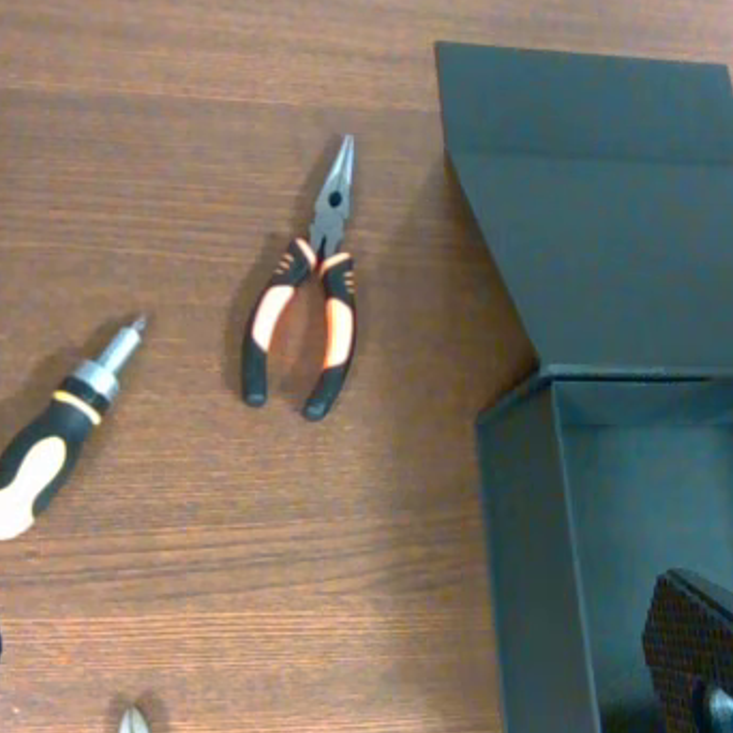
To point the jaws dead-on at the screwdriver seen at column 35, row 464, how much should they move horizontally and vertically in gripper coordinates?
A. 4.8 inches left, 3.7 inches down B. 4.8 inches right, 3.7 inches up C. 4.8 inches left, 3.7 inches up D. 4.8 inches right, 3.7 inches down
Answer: A
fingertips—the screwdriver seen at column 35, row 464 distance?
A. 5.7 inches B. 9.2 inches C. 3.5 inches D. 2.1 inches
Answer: B
